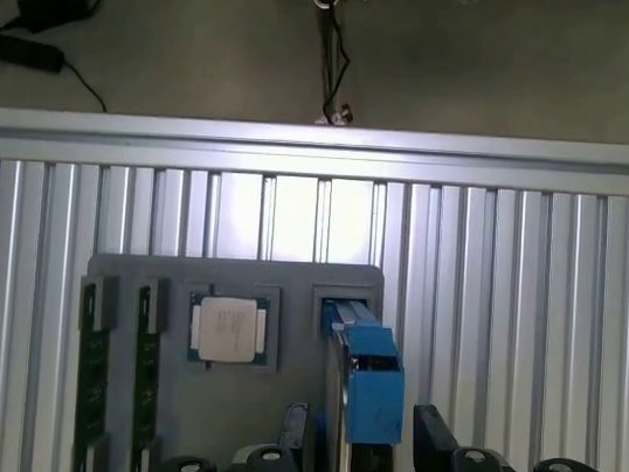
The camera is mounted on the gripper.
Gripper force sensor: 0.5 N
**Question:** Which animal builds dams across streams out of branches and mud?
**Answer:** The beaver

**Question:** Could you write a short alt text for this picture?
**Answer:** A gripper's-eye view of computer parts in a grey holder on a ribbed metal surface.

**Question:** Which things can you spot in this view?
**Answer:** Processor, green memory sticks, blue part, grey holder, ribbed metal surface, black cables

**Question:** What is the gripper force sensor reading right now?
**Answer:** The gripper force sensor reads 0.5 N.

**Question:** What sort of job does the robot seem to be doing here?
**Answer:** Handling computer parts

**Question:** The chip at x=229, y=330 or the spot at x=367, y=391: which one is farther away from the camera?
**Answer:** chip

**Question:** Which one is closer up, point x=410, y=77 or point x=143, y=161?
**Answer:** point x=143, y=161

